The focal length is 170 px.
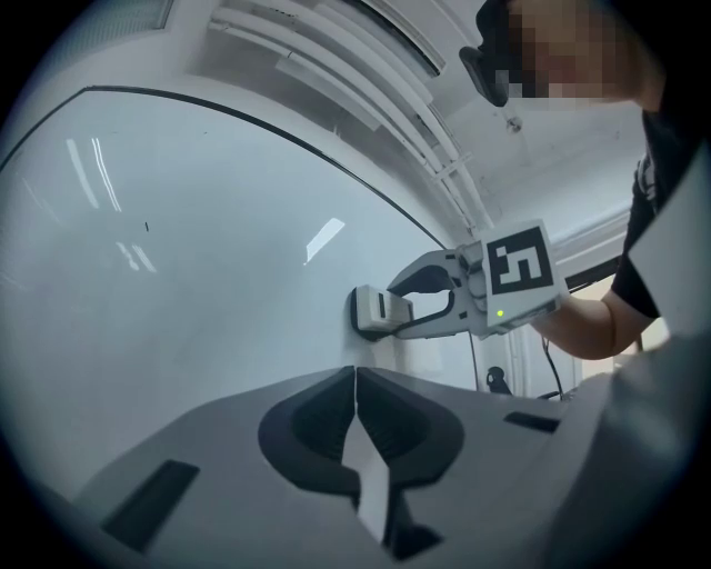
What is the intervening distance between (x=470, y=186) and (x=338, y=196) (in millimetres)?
1843

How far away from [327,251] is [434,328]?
0.521 feet

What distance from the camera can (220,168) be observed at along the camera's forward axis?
0.452ft

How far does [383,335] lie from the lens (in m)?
0.21

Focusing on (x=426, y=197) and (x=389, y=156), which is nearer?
(x=389, y=156)

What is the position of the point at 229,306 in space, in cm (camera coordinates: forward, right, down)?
(12.0, -10.5, 1.8)

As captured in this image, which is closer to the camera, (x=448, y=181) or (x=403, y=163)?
(x=448, y=181)

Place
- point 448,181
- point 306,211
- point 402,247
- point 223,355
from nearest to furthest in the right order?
point 223,355
point 306,211
point 402,247
point 448,181

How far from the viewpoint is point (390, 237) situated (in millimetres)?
317

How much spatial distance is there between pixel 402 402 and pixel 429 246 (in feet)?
1.51

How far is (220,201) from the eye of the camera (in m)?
0.13

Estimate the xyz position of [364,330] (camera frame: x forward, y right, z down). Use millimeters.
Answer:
(196, 11, 55)

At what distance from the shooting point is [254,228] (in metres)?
0.15

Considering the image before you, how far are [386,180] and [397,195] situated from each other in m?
0.14

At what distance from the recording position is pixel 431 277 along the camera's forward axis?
224mm

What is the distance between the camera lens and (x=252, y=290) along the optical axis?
0.14 meters

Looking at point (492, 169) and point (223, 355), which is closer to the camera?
point (223, 355)

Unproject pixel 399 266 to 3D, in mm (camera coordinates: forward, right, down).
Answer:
(307, 83, -35)

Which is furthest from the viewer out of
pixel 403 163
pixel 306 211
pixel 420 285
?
pixel 403 163

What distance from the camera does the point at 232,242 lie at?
0.13 m

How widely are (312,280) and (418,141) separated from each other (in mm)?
1478

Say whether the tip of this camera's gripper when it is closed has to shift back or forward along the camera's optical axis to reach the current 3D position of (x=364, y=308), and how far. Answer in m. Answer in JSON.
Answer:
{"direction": "forward", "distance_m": 0.084}

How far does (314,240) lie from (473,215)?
7.626 ft

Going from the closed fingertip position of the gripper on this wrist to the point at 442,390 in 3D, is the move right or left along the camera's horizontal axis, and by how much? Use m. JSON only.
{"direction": "right", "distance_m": 0.032}

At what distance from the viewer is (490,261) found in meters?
0.13

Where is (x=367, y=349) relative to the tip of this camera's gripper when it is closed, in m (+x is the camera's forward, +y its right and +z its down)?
(0.091, 0.007, 0.028)

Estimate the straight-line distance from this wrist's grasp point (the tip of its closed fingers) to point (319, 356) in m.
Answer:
0.07
